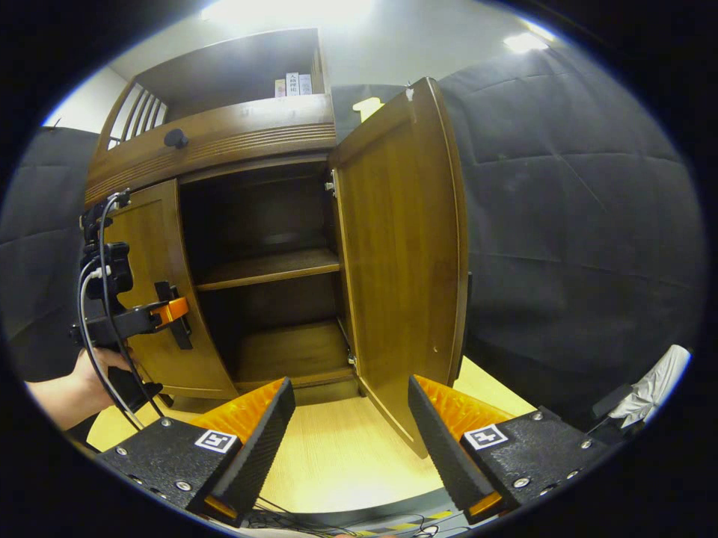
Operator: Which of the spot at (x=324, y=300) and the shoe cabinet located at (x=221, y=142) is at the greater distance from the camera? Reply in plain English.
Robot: Between the spot at (x=324, y=300) and the shoe cabinet located at (x=221, y=142), the object deeper in the scene is the spot at (x=324, y=300).
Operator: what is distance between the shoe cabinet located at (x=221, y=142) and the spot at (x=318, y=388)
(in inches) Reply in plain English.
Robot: The estimated distance from the spot at (x=318, y=388) to the shoe cabinet located at (x=221, y=142) is 26.6 in.
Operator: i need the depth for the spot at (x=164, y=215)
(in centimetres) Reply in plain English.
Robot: The distance from the camera to the spot at (x=164, y=215) is 29.7 cm.
